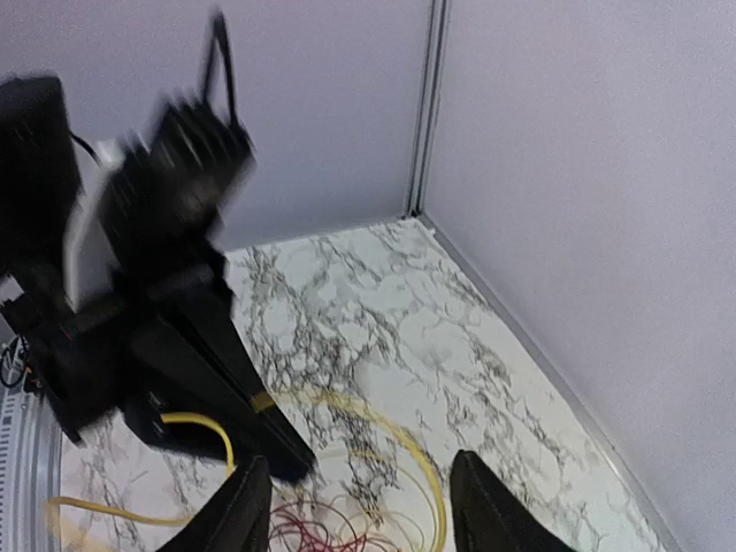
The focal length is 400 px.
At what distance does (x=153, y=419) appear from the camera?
0.14m

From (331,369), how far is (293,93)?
476 mm

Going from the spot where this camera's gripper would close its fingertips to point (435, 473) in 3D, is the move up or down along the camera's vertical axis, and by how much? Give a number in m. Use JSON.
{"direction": "down", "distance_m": 0.189}

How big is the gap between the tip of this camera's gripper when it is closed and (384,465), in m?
0.39

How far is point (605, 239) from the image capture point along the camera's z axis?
438mm

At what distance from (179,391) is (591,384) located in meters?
0.56

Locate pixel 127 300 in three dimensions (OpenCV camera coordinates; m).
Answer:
(-0.090, 0.011, 0.136)

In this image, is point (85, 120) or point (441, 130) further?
point (441, 130)

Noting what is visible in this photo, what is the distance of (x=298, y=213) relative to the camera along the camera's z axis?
818 millimetres

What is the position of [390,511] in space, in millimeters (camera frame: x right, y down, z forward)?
(36, 269, 392)

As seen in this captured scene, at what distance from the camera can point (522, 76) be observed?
0.51 metres

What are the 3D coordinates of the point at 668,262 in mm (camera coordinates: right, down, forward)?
(349, -11, 352)

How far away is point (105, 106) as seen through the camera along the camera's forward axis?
53.1 cm

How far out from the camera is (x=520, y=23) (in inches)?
18.68

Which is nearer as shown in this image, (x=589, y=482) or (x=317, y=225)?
(x=589, y=482)

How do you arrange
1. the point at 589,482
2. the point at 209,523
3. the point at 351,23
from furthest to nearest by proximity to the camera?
the point at 351,23 → the point at 589,482 → the point at 209,523

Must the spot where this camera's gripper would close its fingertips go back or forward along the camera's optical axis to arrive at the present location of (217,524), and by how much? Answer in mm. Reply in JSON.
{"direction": "back", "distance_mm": 32}

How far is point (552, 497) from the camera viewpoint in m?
0.40

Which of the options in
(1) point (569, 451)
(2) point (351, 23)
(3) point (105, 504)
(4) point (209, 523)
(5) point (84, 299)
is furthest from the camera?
(2) point (351, 23)

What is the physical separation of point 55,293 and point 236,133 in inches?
4.63

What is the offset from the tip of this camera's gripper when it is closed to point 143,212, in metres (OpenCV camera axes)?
(-0.060, -0.068, 0.003)

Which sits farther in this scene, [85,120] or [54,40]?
[85,120]

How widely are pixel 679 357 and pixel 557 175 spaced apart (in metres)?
0.29

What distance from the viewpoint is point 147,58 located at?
51.5cm

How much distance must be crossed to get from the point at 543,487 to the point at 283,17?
79.3 cm

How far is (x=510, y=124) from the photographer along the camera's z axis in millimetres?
562

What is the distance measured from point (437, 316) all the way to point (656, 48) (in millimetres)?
498
